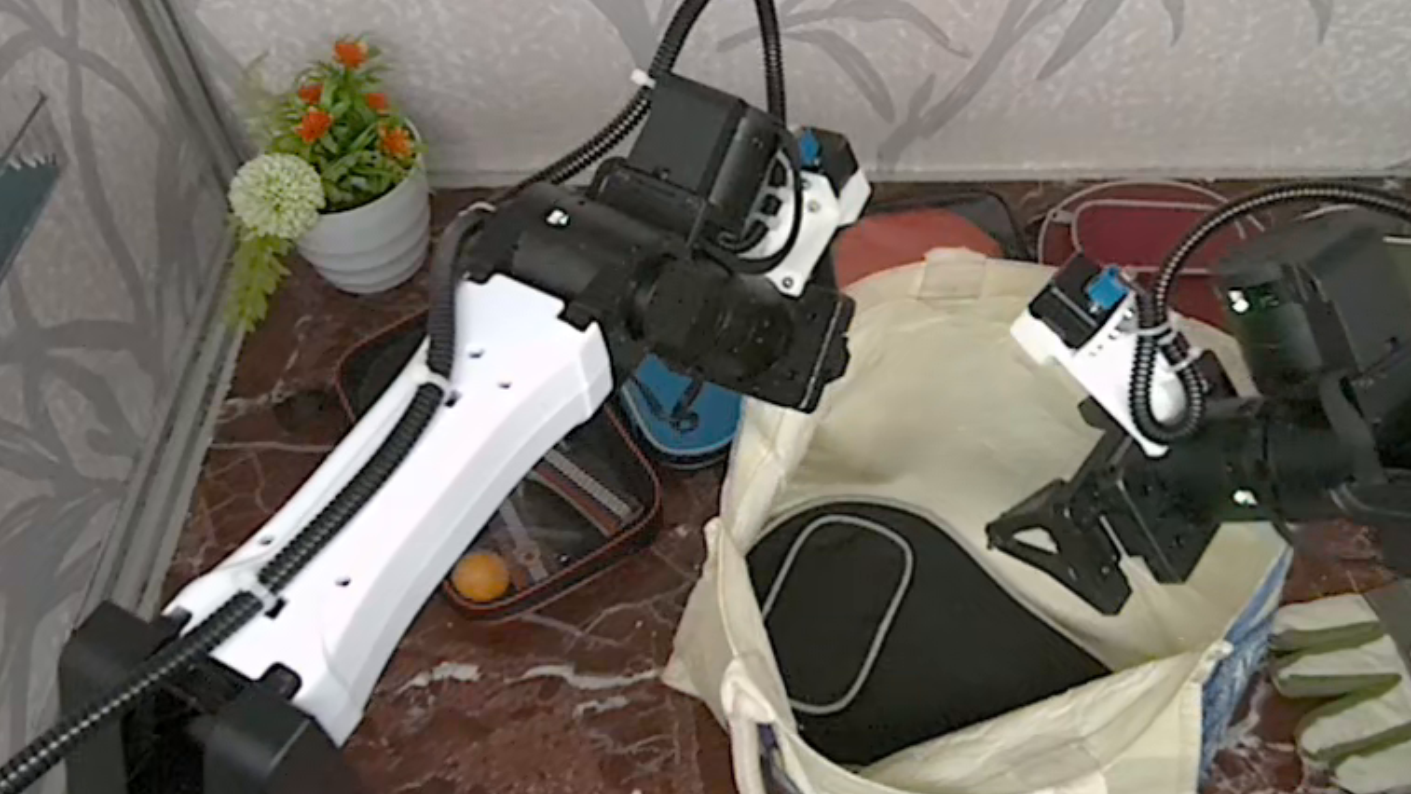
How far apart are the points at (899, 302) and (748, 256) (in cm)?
14.9
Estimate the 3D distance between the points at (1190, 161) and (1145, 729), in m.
0.707
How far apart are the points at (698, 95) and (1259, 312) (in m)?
0.266
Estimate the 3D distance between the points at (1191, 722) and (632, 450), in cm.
45.7
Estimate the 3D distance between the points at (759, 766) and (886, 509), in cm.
28.0
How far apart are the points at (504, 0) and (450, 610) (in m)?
0.494
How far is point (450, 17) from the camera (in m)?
1.138
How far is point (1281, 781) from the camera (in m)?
0.893
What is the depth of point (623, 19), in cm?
114.3
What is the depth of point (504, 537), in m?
0.980
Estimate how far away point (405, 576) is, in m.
0.491
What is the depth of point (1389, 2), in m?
1.142
